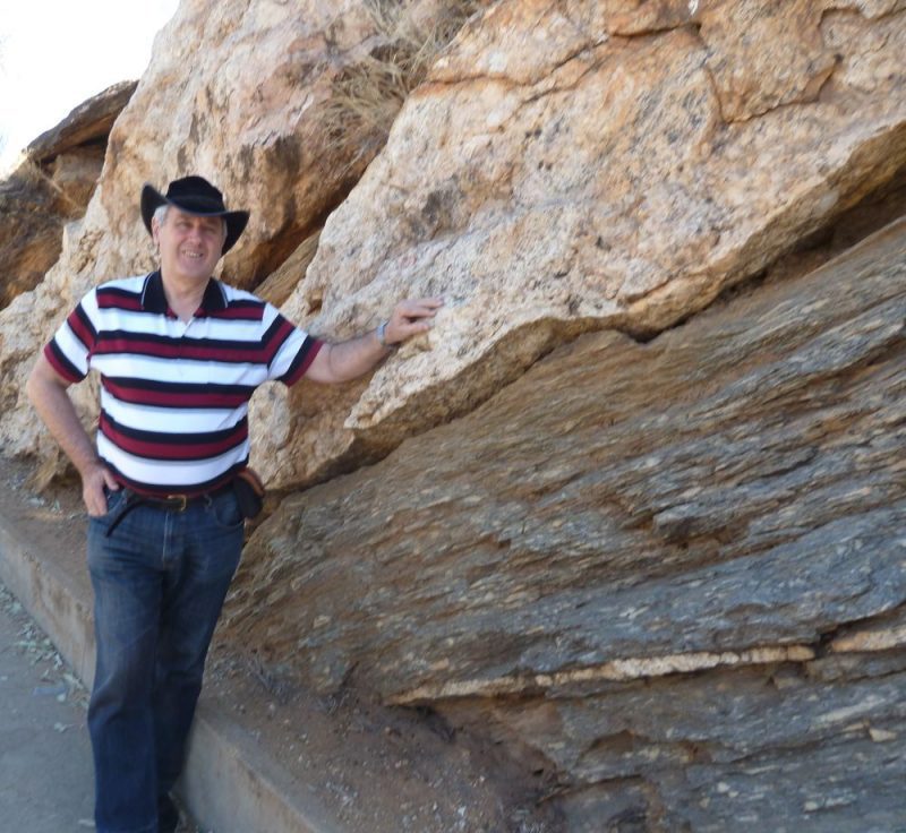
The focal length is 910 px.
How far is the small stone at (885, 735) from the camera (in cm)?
239.1
